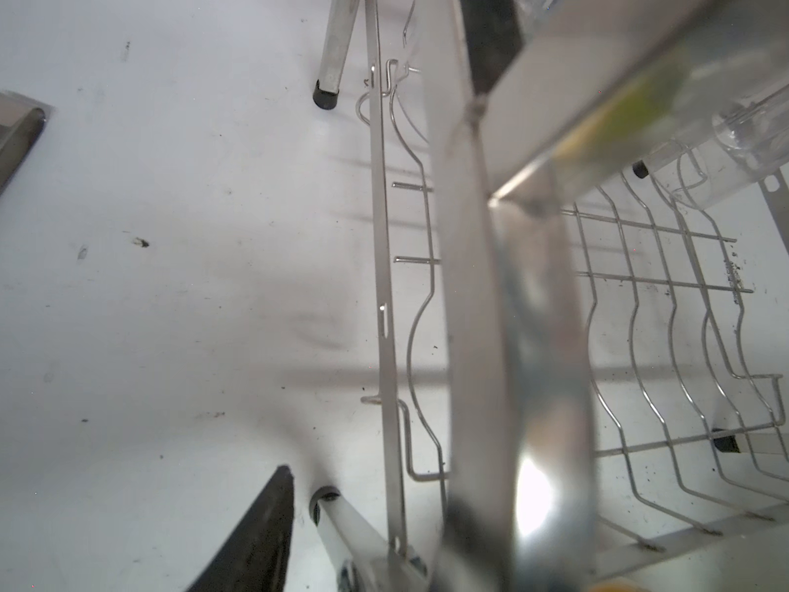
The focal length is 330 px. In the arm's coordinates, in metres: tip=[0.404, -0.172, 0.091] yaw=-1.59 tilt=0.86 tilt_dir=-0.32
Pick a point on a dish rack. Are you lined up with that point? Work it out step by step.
Dish rack: pixel (699, 471)
Going straight down, the gripper lands at: (317, 454)
Gap right in the picture ~ 0.268 m
Gap up in the picture ~ -0.019 m
Picture right, in the arm's axes = (cos(yaw), sin(yaw)) = (cos(-1.59), sin(-1.59)) = (-0.019, -1.000)
Picture up, in the arm's axes = (-sin(yaw), cos(yaw)) = (1.000, -0.019)
Move = gap right * picture right + gap up * picture up = 0.268 * (-0.019, -1.000) + (-0.019) * (1.000, -0.019) = (-0.024, -0.268) m
New position = tip + move = (0.404, -0.172) + (-0.024, -0.268) = (0.380, -0.440) m
Distance to move = sqrt((-0.024)**2 + (-0.268)**2) = 0.269 m
Lined up (within 0.02 m)? 0.269 >= 0.02, so no
